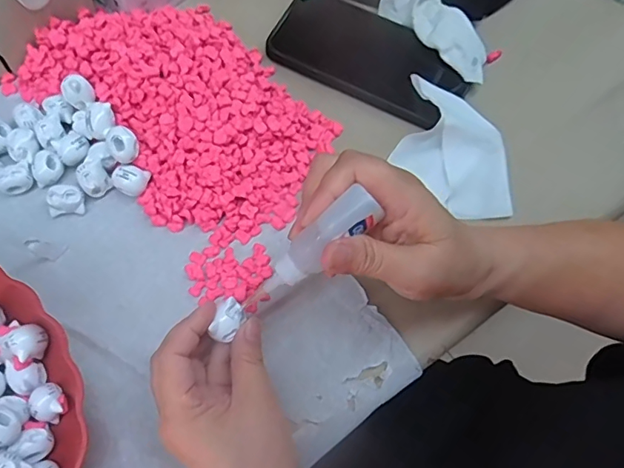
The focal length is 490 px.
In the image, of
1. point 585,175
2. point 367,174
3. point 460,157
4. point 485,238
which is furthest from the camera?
point 585,175

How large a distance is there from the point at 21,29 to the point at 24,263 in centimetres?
18.4

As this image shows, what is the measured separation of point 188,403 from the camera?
24.4cm

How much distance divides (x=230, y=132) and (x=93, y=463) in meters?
0.236

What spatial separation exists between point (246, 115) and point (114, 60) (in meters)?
0.108

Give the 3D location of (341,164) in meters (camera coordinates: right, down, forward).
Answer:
(0.013, -0.034, 0.256)

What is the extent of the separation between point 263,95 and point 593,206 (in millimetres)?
291

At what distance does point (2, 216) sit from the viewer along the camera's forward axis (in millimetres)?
337

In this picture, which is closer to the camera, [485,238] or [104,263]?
[485,238]

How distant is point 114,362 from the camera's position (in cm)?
30.0

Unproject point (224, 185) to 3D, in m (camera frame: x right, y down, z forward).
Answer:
(-0.065, -0.034, 0.349)

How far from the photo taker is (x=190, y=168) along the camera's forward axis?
1.138ft

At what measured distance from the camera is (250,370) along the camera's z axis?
0.885 feet

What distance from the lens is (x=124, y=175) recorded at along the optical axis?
0.341 metres

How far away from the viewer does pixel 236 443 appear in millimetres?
244

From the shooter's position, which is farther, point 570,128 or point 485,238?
point 570,128

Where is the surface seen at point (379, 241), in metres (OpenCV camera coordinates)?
(0.034, 0.005, 0.270)

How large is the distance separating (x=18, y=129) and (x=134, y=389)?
215mm

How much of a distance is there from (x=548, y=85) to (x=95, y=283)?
0.408 m

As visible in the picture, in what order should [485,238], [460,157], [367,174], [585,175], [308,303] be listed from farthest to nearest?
1. [585,175]
2. [460,157]
3. [308,303]
4. [485,238]
5. [367,174]

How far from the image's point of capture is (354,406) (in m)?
0.312

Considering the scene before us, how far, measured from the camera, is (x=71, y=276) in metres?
0.323
